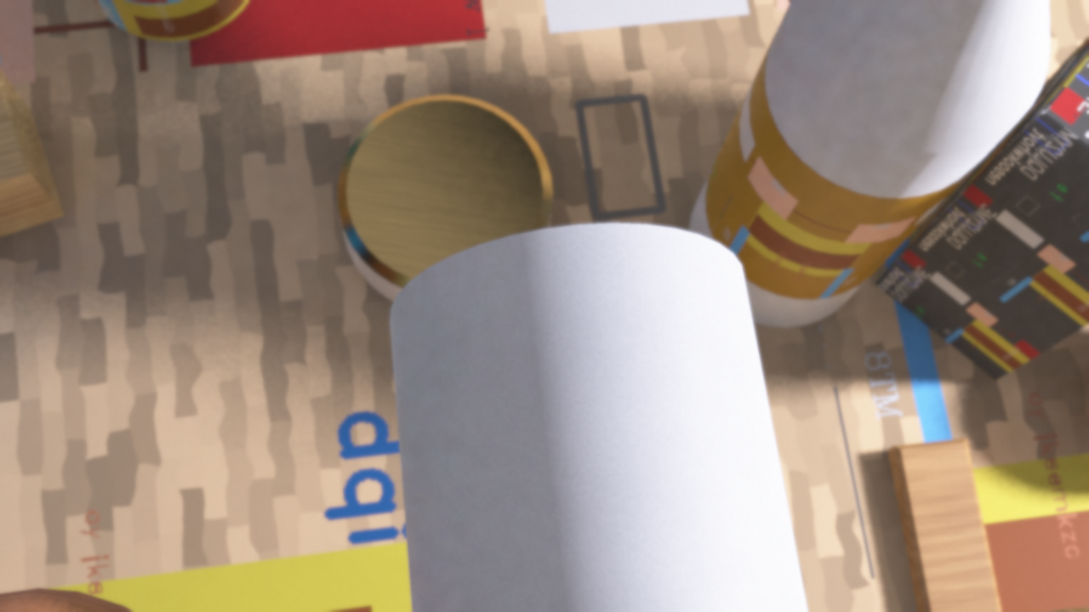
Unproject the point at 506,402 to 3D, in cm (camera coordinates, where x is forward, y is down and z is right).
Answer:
(24.0, 1.7, -0.7)

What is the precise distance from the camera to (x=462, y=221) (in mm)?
533

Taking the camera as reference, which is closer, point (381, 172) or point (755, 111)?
point (755, 111)

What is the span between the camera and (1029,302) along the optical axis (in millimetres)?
496

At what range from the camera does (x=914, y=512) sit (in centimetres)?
53.4

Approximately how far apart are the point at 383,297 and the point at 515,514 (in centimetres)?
33.5

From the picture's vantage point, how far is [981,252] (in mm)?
493

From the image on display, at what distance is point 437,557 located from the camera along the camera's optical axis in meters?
0.241

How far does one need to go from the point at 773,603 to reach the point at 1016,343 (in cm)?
32.8

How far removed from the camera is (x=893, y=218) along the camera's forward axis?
1.444ft

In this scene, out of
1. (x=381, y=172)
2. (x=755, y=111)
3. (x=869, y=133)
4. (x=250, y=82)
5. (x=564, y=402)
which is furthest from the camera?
(x=250, y=82)

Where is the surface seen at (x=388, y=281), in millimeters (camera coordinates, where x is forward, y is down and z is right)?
(529, -9, -60)

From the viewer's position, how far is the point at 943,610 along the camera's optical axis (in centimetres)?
52.4

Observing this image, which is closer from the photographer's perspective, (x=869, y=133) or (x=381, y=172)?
(x=869, y=133)

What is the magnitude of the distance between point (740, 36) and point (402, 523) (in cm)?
25.7

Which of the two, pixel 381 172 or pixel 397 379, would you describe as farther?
pixel 381 172

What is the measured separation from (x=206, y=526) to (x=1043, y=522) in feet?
1.088

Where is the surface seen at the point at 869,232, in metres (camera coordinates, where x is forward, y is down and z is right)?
(0.452, -0.024, 0.107)

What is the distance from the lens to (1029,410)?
1.841 ft

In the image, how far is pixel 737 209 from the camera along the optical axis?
0.491m

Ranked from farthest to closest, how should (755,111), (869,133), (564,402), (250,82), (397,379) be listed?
(250,82) → (755,111) → (869,133) → (397,379) → (564,402)

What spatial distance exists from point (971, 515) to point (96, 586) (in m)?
0.339

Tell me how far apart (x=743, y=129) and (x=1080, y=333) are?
204mm
